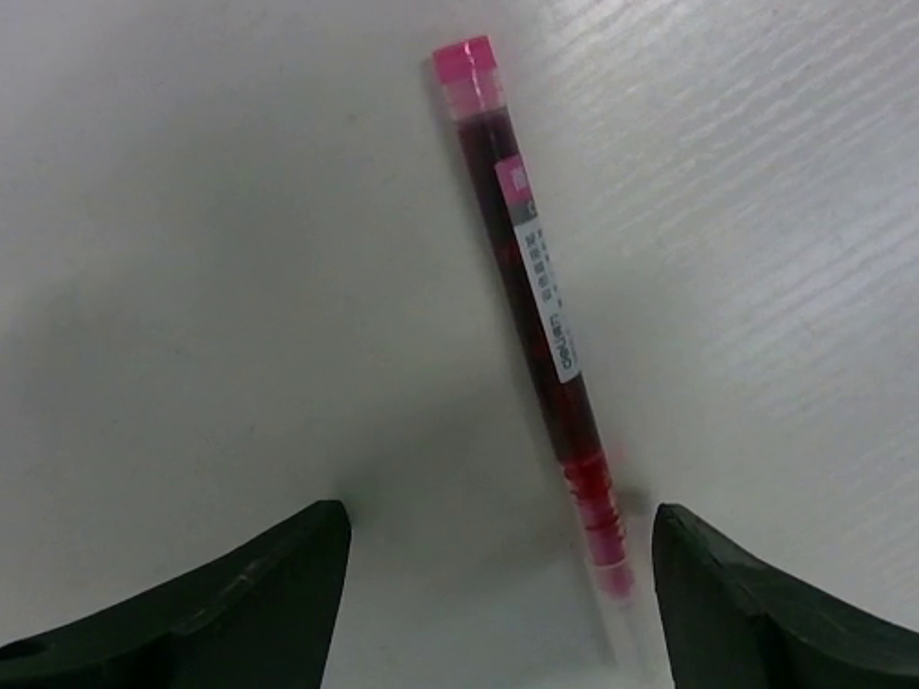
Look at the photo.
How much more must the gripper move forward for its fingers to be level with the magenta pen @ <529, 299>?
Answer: About 1.6 centimeters.
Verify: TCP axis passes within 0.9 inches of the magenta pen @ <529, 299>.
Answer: No
